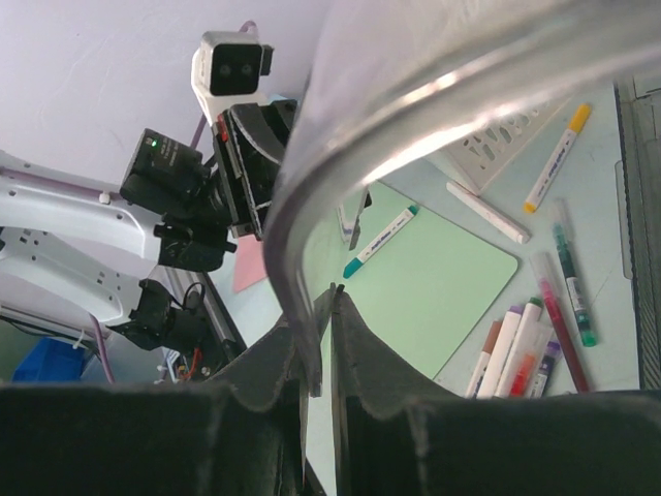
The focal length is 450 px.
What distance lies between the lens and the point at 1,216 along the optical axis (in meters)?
0.407

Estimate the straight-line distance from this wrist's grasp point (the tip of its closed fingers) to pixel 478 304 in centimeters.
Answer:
32.1

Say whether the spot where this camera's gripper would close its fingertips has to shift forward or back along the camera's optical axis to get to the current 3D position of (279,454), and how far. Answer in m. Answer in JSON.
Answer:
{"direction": "back", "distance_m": 0.098}

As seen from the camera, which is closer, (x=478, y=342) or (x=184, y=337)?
(x=478, y=342)

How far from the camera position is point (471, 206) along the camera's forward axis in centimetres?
48.2

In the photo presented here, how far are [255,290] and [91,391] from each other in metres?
0.666

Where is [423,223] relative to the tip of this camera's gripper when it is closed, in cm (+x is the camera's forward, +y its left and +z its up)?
(37.3, -11.3, 4.5)

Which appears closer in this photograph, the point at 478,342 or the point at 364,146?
the point at 364,146

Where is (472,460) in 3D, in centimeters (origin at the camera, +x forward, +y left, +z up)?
(3.0, -1.0, -1.5)

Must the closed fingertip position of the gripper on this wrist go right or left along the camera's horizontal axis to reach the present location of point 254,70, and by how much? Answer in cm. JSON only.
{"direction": "left", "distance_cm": 5.6}

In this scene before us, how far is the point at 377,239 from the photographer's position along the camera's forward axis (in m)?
0.551

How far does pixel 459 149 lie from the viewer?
445mm

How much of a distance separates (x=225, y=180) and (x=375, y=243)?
25.8cm

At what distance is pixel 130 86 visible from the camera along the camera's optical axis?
788 mm

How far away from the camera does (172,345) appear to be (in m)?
0.679

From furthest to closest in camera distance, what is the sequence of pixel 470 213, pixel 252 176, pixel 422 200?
pixel 422 200
pixel 470 213
pixel 252 176

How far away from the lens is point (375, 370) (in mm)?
82

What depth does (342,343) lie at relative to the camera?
0.097 m

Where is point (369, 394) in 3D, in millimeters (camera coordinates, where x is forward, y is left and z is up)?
(69, -6, -23)

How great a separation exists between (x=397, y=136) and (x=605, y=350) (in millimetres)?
361

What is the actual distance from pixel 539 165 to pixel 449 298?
164 mm

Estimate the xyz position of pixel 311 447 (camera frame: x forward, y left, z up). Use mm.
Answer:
(492, 21, -222)

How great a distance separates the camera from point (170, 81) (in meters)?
0.814

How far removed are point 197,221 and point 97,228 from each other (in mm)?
99

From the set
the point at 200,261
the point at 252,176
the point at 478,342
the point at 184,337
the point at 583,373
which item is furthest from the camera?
the point at 184,337

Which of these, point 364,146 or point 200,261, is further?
point 200,261

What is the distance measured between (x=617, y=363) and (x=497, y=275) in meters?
0.126
